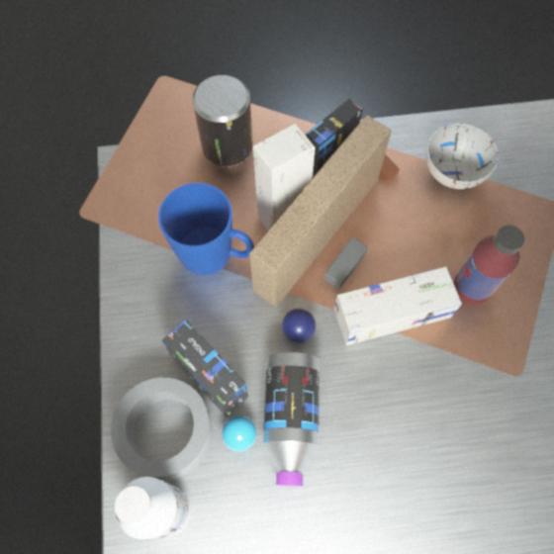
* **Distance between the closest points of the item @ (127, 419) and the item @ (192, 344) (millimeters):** 8 millimetres
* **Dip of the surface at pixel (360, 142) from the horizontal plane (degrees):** 0 degrees
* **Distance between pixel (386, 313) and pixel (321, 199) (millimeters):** 155 millimetres
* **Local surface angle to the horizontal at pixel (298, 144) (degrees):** 0 degrees
